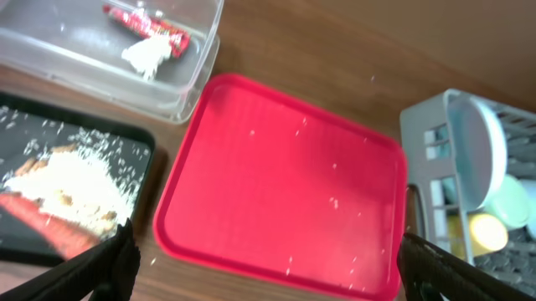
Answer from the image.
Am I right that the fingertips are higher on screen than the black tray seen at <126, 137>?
no

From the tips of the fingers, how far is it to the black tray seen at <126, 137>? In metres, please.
about 0.36 meters

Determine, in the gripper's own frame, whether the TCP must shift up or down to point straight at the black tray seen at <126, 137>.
down

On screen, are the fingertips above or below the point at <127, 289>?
above

